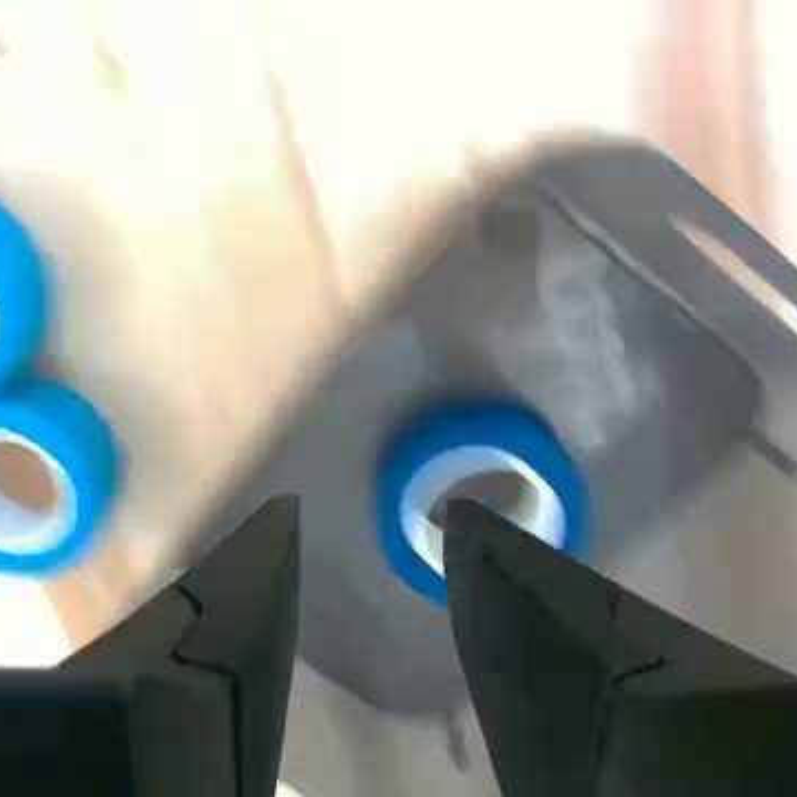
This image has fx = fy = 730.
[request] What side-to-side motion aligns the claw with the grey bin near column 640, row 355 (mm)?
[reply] 89 mm right
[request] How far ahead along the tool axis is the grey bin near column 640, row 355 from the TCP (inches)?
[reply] Around 4.4 in
